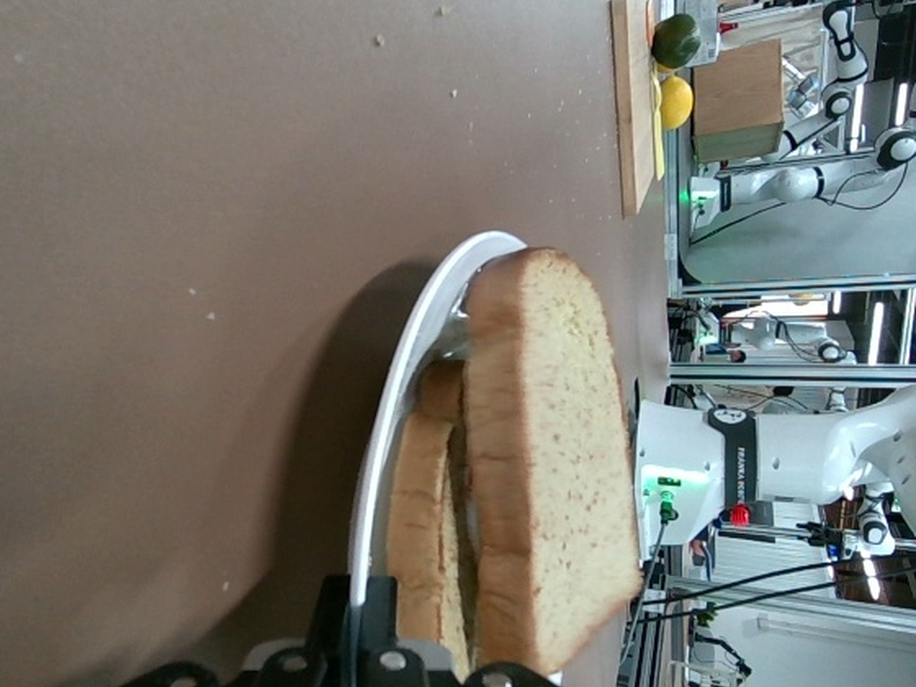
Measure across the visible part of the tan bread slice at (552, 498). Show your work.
True size ≈ 13.5 cm
Opposite edges: (539, 248), (562, 665)
Apparent size = √((562 - 539)² + (665 - 248)²) = 418 px
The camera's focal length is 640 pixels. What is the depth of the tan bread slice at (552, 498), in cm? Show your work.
Depth = focal length · true size / apparent size = 640 · 13.5 / 418 = 20.7 cm
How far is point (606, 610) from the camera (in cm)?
23.2
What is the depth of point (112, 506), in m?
0.122
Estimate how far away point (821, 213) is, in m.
2.328
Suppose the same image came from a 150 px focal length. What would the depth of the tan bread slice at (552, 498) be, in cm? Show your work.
Depth = focal length · true size / apparent size = 150 · 13.5 / 418 = 4.8 cm
